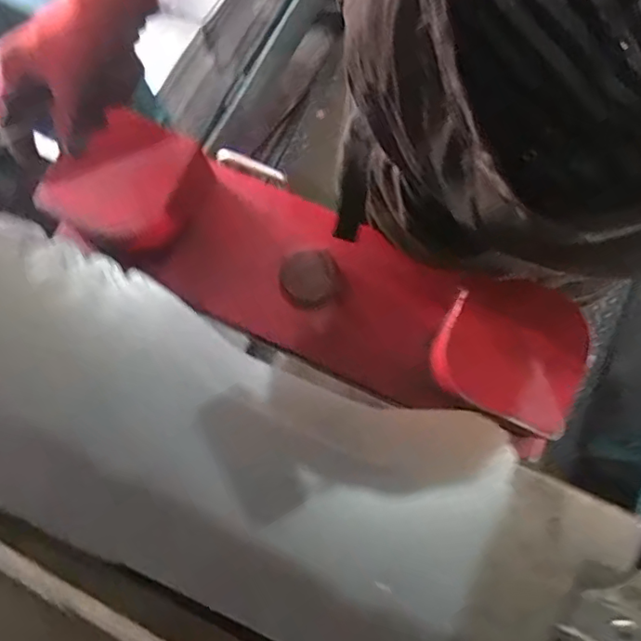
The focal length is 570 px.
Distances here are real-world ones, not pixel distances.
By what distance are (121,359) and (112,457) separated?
0.094 meters

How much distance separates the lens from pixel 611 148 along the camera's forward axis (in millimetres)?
235

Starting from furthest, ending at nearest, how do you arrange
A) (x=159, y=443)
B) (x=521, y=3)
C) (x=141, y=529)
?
1. (x=159, y=443)
2. (x=141, y=529)
3. (x=521, y=3)

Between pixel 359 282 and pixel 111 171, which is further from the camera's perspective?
pixel 359 282

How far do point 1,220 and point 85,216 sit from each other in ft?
0.238

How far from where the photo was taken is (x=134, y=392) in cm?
56.3

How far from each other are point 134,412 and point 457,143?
16.67 inches

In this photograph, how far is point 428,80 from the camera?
0.252 metres

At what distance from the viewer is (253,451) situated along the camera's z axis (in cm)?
55.5

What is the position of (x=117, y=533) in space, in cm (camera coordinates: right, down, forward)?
(-17.8, 18.6, 49.6)

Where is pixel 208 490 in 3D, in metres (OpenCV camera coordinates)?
(-0.105, 0.160, 0.533)

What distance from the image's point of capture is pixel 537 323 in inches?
18.85

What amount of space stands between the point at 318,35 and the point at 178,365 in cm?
166.9

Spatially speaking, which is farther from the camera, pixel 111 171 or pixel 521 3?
pixel 111 171

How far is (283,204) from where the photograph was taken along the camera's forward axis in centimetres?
59.0

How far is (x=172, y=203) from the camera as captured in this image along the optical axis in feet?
1.804

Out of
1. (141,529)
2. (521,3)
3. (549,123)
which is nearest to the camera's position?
(521,3)

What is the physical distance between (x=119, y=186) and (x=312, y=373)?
10.00 inches

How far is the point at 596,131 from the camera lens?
23.4 cm

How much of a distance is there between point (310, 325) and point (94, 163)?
261 millimetres

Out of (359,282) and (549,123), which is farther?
(359,282)

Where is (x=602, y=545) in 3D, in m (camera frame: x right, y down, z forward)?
(0.252, 0.202, 0.507)

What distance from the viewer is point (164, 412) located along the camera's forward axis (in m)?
0.565
